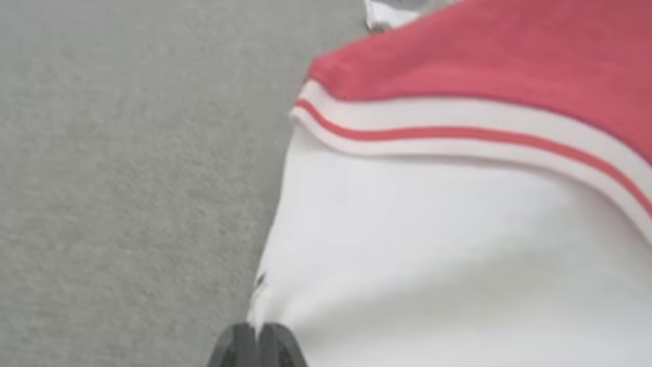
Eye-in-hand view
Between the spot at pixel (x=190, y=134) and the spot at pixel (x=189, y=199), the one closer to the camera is the spot at pixel (x=189, y=199).
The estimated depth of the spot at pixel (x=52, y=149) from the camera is 180 millimetres.
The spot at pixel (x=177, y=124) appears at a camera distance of 199 millimetres.
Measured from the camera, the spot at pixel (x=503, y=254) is 132 millimetres away.
